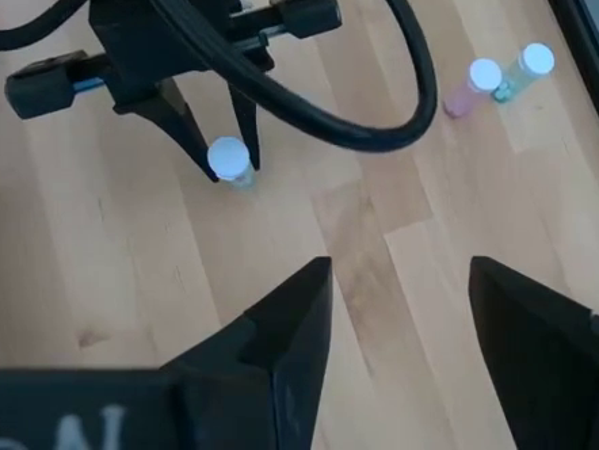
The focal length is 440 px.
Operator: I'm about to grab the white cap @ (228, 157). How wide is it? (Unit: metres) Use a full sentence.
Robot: The white cap @ (228, 157) is roughly 0.025 metres across.
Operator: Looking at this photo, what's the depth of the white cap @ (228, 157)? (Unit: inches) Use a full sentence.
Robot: The z-distance from the camera to the white cap @ (228, 157) is 11.1 inches.
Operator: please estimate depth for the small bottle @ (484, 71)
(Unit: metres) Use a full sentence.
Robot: The distance from the camera to the small bottle @ (484, 71) is 0.334 metres.
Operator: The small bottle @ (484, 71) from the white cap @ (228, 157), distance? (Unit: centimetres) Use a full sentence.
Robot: The Euclidean distance from the small bottle @ (484, 71) to the white cap @ (228, 157) measures 20.2 centimetres.
